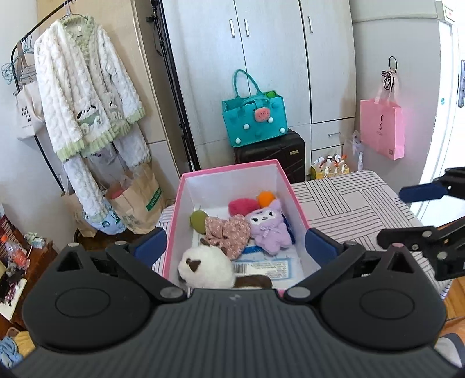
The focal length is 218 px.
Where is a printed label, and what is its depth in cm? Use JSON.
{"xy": [261, 266], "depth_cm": 34.1}
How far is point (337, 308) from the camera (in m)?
0.048
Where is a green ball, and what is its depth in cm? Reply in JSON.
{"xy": [198, 222], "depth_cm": 43.6}
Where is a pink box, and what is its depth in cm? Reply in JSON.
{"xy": [286, 180], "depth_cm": 39.0}
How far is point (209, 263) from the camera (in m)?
0.293
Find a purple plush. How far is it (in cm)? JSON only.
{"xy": [269, 228], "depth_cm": 37.0}
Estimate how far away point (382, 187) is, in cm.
47.9
